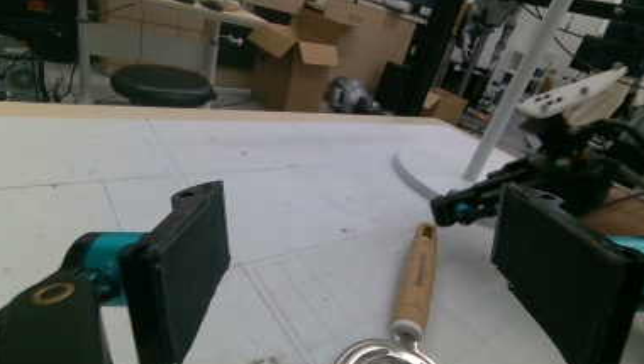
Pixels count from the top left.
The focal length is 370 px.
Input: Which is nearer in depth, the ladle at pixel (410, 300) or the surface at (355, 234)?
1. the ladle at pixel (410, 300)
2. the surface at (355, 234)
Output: 1. the ladle at pixel (410, 300)
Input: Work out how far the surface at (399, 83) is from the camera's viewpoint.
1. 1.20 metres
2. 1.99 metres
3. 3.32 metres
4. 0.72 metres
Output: 3. 3.32 metres
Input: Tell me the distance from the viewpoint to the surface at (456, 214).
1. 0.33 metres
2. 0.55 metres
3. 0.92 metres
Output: 1. 0.33 metres
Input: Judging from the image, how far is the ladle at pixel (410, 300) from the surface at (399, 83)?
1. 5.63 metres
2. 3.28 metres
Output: 2. 3.28 metres
